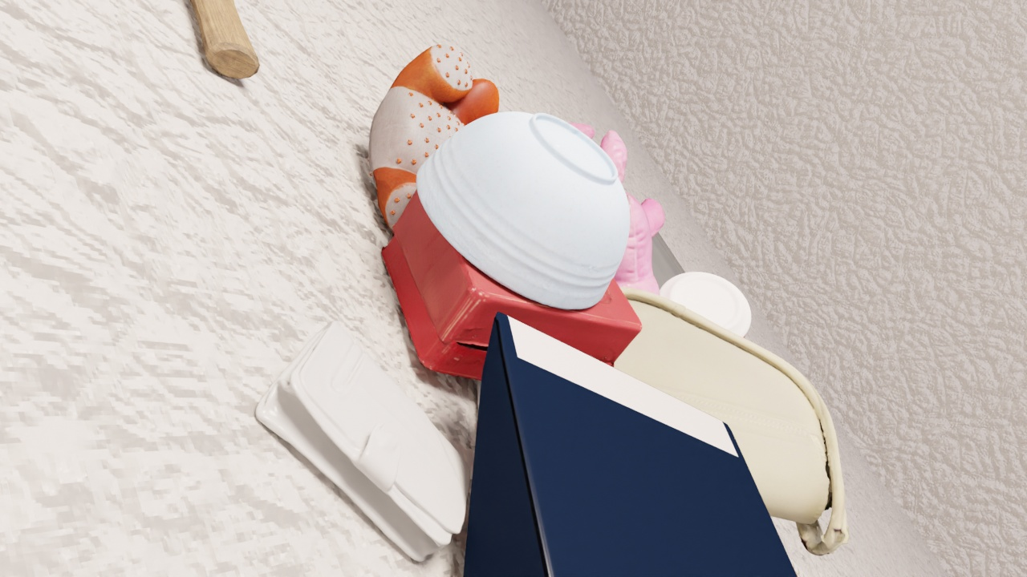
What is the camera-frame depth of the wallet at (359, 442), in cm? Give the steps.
Opposite edges: (286, 366), (462, 527)
Physical size parallel to the image plane ≈ 12.0 cm
Size in the image = √((462 - 286)² + (527 - 366)²) = 239 px
Focal length ≈ 740 px
Distance from the camera = focal length · physical size / size in the image = 740 · 12.0 / 239 = 37.2 cm
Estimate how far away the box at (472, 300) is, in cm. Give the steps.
Opposite edges: (382, 251), (620, 355)
Physical size parallel to the image plane ≈ 18.4 cm
Size in the image = √((620 - 382)² + (355 - 251)²) = 260 px
Distance from the camera = focal length · physical size / size in the image = 740 · 18.4 / 260 = 52.4 cm
